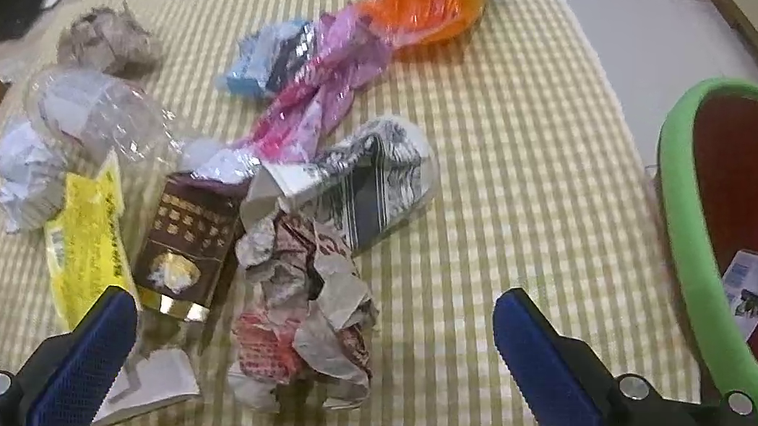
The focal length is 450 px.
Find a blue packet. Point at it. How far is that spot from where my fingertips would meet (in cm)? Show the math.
Where the fingertips would meet: at (317, 291), depth ≈ 12.9 cm
Blue packet: at (262, 67), depth ≈ 26.8 cm
Ahead = object depth − fingertip depth = 26.8 − 12.9 = 13.9 cm
Right of the fingertips ≈ -3.3 cm
Down from the fingertips ≈ -9.9 cm
Distance = √(ahead² + right² + down²) = √(13.9² + (-3.3)² + (-9.9)²) = 17.4 cm
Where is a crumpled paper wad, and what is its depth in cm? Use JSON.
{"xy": [306, 313], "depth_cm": 16.7}
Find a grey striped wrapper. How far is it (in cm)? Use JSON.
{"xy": [372, 183], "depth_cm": 21.0}
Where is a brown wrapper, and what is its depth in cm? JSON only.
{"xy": [186, 255], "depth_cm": 21.0}
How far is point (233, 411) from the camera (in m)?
0.188
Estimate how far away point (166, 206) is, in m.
0.220
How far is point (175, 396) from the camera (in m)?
0.189
